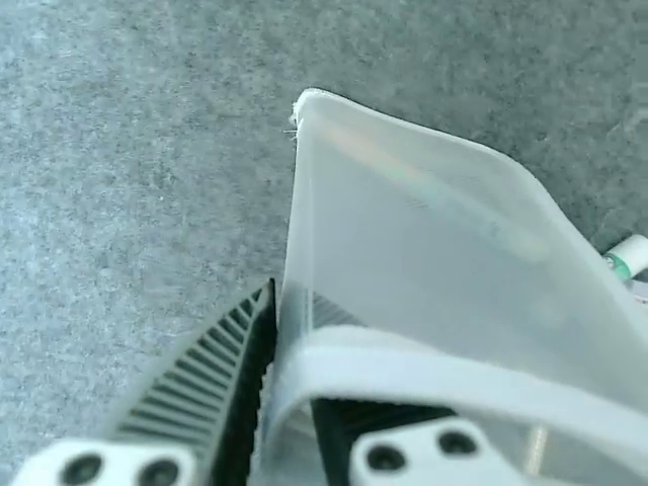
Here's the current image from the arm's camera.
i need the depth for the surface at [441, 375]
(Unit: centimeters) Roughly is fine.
about 9 cm

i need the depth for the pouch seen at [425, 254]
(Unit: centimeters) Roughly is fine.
about 25 cm

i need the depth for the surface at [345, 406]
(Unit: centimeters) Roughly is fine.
about 9 cm

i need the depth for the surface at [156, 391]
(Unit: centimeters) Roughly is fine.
about 9 cm

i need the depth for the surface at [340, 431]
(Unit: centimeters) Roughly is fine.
about 8 cm

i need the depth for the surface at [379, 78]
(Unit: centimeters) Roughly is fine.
about 29 cm

